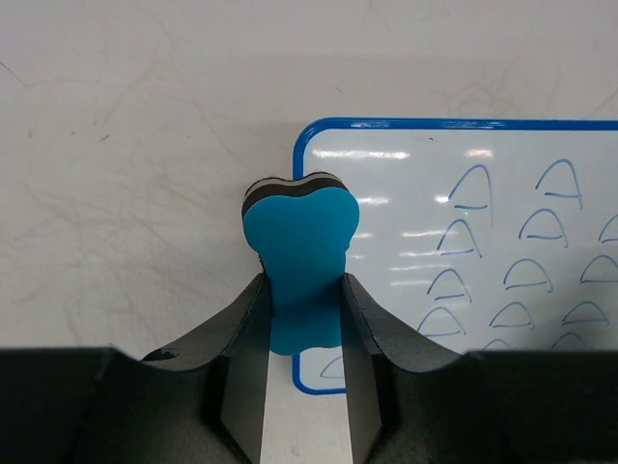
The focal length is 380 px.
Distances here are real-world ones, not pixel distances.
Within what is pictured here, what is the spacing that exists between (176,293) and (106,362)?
30.4 cm

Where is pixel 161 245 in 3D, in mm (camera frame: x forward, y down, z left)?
(328, 6, 130)

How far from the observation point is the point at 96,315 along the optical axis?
31.1cm

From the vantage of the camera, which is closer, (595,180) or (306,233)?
(306,233)

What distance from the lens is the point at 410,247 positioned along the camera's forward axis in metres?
0.237

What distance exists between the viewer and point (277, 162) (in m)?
0.353

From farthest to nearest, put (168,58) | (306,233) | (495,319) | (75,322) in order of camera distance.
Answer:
(168,58)
(75,322)
(495,319)
(306,233)

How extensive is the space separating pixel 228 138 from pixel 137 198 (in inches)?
3.84

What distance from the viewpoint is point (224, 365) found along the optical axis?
6.6 centimetres

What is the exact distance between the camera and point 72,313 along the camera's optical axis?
1.017 ft

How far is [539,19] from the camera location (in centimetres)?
41.9

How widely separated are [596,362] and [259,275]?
11.6 cm

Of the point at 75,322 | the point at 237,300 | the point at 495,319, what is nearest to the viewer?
the point at 237,300

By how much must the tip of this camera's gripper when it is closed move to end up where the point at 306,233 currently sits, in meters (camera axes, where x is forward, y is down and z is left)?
(-0.014, -0.019, 0.000)

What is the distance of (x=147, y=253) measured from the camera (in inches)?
12.81

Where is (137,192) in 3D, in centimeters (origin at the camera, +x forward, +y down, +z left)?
(33.5, -4.0, 15.4)

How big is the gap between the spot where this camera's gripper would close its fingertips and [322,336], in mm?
25

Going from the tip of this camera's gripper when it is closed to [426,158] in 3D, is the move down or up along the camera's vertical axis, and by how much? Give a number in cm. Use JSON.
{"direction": "up", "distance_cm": 6.1}

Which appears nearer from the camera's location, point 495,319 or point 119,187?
point 495,319

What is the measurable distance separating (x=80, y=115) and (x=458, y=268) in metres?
0.348

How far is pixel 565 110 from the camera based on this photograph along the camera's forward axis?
399 millimetres

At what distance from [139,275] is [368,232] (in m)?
0.205

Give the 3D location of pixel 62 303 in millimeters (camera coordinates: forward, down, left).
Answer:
(311, 54, 206)

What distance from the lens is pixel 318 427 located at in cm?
31.1

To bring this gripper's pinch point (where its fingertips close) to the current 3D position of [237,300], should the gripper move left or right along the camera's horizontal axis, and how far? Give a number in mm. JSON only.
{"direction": "left", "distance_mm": 20}

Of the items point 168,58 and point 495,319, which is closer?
point 495,319

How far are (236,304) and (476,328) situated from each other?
0.728ft
